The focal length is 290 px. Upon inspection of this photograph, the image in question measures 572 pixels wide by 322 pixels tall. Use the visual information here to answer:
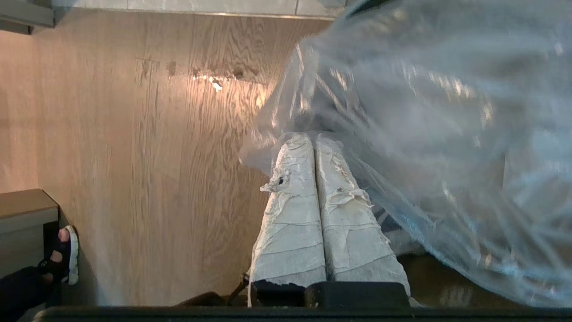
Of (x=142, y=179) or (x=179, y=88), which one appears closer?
(x=179, y=88)

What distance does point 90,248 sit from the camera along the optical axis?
1.21 meters

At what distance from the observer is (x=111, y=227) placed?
3.516ft

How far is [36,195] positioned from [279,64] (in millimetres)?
1475

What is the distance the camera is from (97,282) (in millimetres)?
1198

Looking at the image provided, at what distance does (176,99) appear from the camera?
769mm

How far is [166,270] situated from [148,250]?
0.10m

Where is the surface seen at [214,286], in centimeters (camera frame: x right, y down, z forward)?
(-18.9, 32.5, 76.0)

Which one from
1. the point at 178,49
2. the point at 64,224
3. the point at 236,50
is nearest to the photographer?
the point at 236,50

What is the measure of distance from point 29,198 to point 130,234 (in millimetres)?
751

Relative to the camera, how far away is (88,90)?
42.06 inches

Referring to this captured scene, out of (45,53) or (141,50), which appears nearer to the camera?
(141,50)

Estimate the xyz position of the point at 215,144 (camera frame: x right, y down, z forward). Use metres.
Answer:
(-0.172, -0.045, 0.700)

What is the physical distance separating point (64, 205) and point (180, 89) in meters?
1.03

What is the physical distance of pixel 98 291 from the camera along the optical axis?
119.5 centimetres

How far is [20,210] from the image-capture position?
1235 millimetres

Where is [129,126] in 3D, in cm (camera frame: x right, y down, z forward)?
(-49.9, -11.7, 91.7)

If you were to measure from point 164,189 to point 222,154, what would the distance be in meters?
0.28

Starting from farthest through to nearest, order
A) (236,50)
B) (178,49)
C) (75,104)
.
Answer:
(75,104)
(178,49)
(236,50)

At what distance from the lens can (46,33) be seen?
4.103ft

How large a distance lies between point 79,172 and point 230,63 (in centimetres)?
94.8

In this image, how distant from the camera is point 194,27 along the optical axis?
70.7cm

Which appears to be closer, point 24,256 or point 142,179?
point 142,179
